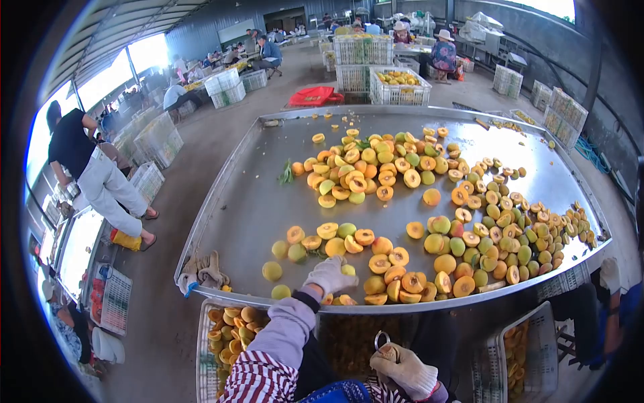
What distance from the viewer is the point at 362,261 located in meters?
0.62

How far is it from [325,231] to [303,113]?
861 millimetres

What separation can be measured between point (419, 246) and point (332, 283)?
0.32 m

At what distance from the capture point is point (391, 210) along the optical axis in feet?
2.31

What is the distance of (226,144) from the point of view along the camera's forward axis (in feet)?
6.26

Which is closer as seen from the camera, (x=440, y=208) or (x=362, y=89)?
(x=440, y=208)

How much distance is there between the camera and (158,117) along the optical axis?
5.339 ft

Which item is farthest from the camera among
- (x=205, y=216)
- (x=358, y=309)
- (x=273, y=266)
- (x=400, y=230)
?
(x=205, y=216)

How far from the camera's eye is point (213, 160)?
173.7cm

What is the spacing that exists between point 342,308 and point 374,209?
367 millimetres

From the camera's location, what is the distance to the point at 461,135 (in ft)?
3.21

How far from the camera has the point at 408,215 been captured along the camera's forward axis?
0.68 m

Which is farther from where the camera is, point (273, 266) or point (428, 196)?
point (428, 196)

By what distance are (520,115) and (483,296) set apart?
2.54 metres

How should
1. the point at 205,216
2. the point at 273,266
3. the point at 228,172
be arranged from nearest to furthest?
1. the point at 273,266
2. the point at 205,216
3. the point at 228,172

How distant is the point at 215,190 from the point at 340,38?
156.3cm

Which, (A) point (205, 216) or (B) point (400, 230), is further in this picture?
(A) point (205, 216)

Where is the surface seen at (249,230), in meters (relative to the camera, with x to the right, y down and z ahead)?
(-0.330, 0.102, 0.706)

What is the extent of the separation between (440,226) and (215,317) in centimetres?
90.8

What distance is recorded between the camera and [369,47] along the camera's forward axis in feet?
4.57

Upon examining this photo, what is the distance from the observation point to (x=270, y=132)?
1.13m

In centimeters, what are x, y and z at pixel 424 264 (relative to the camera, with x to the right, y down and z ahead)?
(26.2, 18.5, 56.9)

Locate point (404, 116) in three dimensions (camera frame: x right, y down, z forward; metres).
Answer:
(0.405, -0.533, 1.140)
